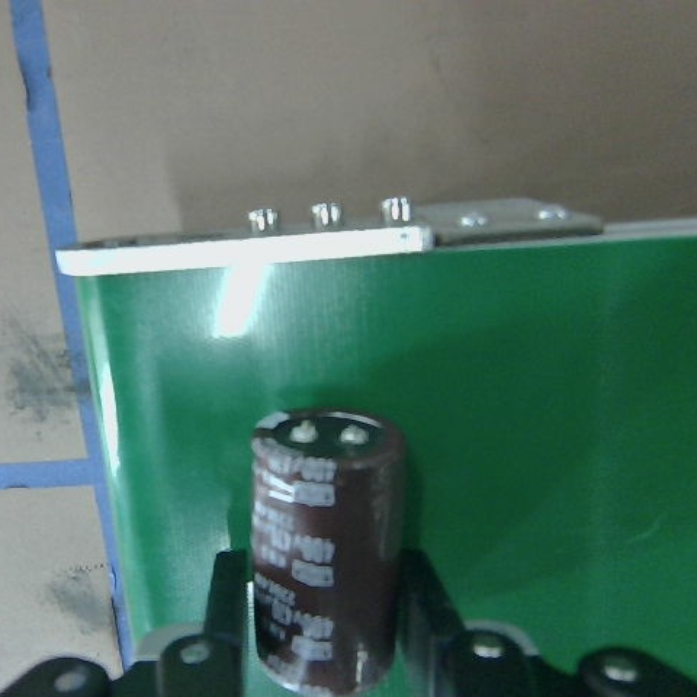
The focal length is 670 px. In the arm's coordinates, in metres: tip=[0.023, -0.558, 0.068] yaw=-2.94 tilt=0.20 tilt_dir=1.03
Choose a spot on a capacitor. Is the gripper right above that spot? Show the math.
Capacitor: at (328, 465)
Where the gripper would land: (318, 591)
Offset right in the image ≈ 0.003 m
Offset up in the image ≈ 0.042 m
Image right, in the arm's axes = (cos(yaw), sin(yaw)) = (cos(-2.94), sin(-2.94)) = (-0.980, -0.200)
Image up, in the arm's axes = (-sin(yaw), cos(yaw)) = (0.200, -0.980)
Move = offset right × image right + offset up × image up = 0.003 × (-0.980, -0.200) + 0.042 × (0.200, -0.980) = (0.005, -0.042) m
Target = tip + move = (0.023, -0.558) + (0.005, -0.042) = (0.028, -0.600) m
Length of the move = √(0.005² + (-0.042)²) = 0.042 m
Lined up (within 0.02 m)? 0.042 ≥ 0.02, so no
